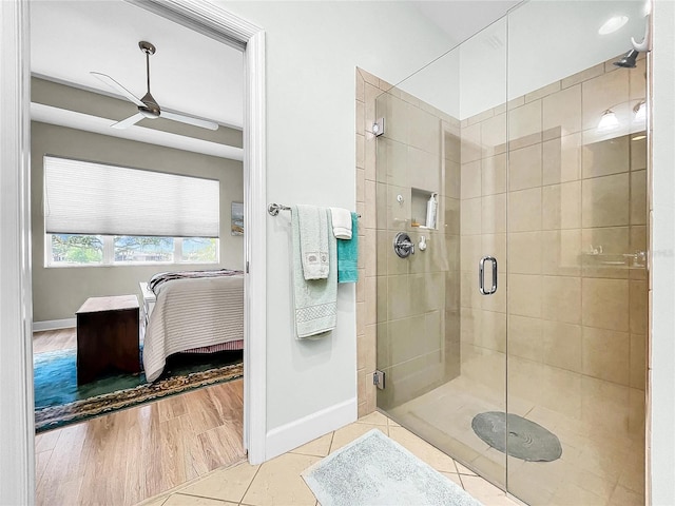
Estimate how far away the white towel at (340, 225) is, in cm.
159.4
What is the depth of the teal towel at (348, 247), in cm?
164.6
